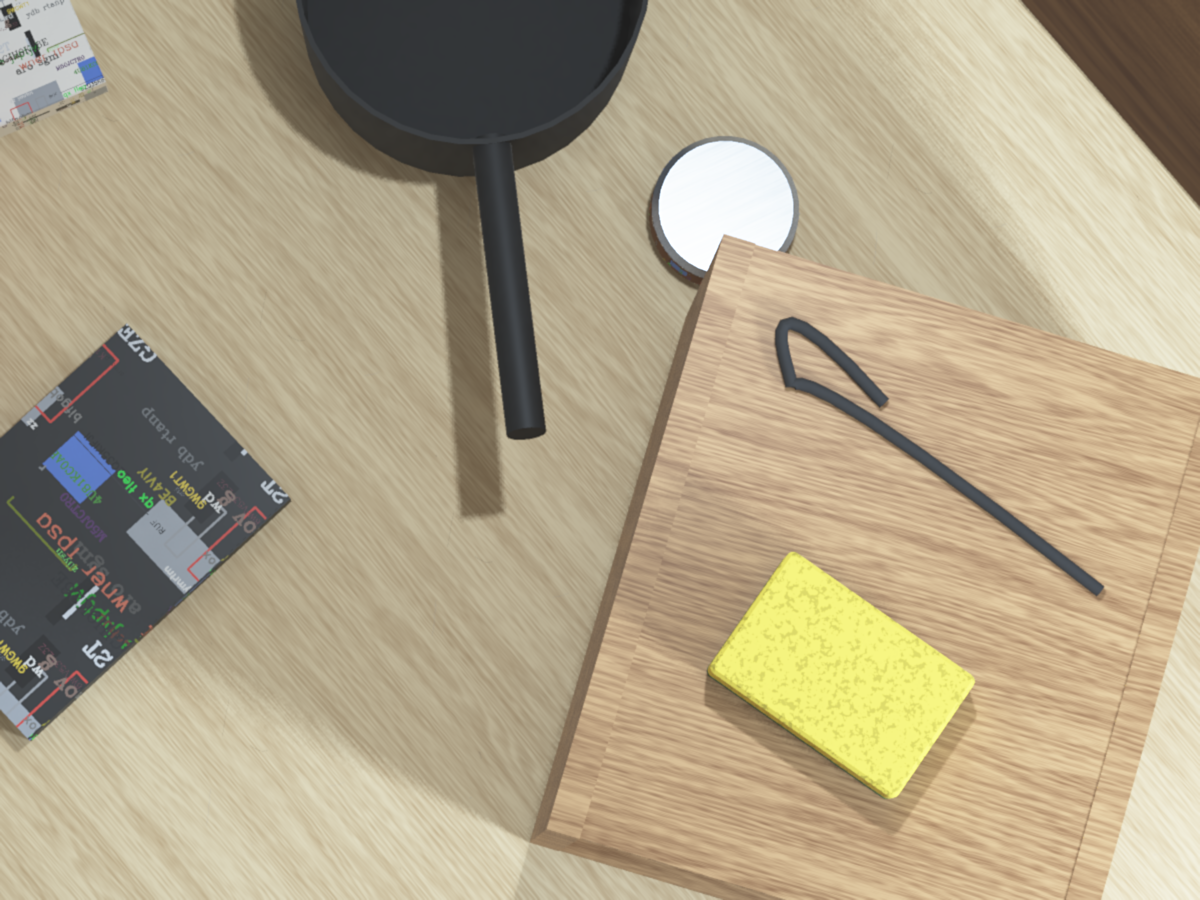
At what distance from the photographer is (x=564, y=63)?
2425 mm

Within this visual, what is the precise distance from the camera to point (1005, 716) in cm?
210.8

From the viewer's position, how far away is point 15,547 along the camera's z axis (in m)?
2.363

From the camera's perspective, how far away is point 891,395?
6.969 ft

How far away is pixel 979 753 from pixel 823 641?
102 millimetres

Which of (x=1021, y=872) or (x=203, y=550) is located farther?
(x=203, y=550)

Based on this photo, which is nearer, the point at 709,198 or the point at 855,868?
the point at 855,868

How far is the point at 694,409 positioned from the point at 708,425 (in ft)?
0.035

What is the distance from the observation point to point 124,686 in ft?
7.791

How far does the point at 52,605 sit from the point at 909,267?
1.743 feet

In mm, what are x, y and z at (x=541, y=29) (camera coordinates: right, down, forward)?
(-34, -245, 2427)

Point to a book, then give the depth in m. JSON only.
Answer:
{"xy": [111, 521], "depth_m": 2.367}

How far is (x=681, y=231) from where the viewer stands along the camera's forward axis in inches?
93.90

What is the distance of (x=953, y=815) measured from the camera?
210.1 centimetres

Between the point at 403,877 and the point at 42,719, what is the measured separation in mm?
223

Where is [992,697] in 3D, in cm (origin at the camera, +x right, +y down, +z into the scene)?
(19.9, 12.5, 210.8)

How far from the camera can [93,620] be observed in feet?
7.744
